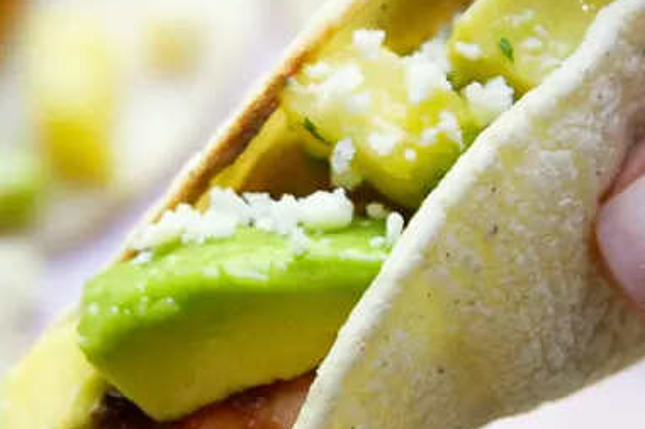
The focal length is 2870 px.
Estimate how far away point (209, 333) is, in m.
0.226
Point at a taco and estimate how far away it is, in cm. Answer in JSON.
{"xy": [423, 187], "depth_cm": 23.0}
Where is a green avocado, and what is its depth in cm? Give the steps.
Location: (224, 314)
Edges: (89, 358), (384, 260)
Size in pixels = √((384 - 89)² + (358 - 260)²) = 311 px
Real size ≈ 2.5 cm
Depth = focal length · real size / size in pixels = 2870 · 2.5 / 311 = 23.1 cm
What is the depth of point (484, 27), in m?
0.233
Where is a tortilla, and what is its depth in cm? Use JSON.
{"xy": [474, 236], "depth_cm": 22.3}
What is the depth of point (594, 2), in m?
0.234
